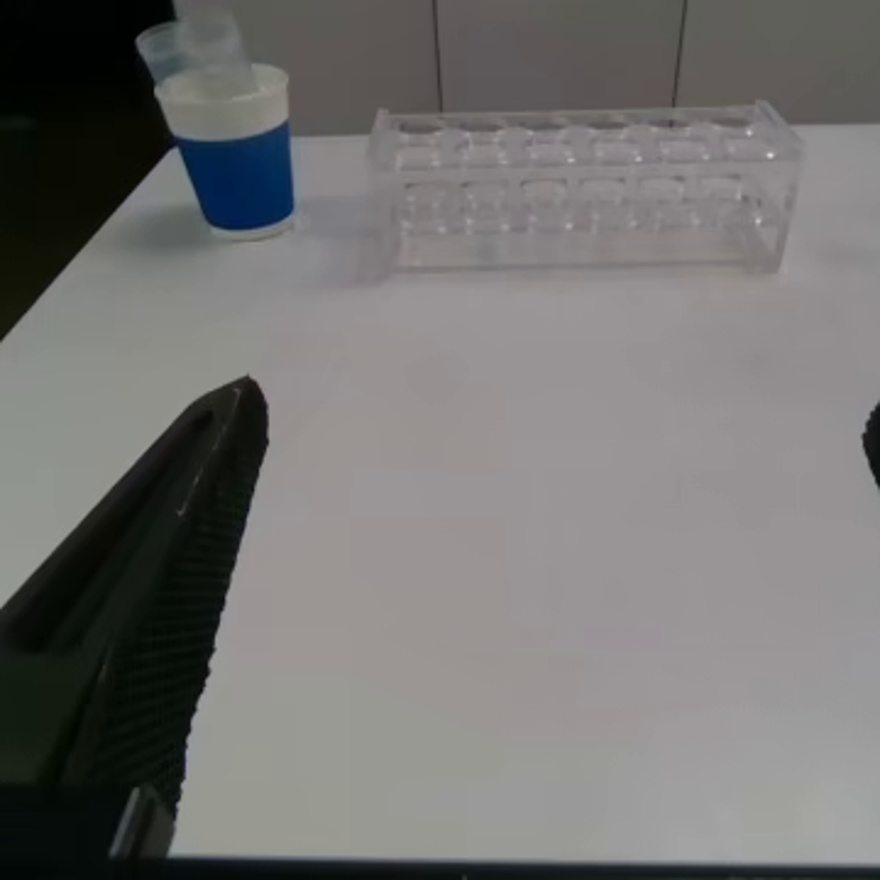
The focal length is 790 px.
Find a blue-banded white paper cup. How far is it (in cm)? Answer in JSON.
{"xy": [226, 123], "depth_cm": 45.5}
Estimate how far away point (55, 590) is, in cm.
7.9
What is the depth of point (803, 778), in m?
0.231
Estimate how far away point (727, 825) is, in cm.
22.1
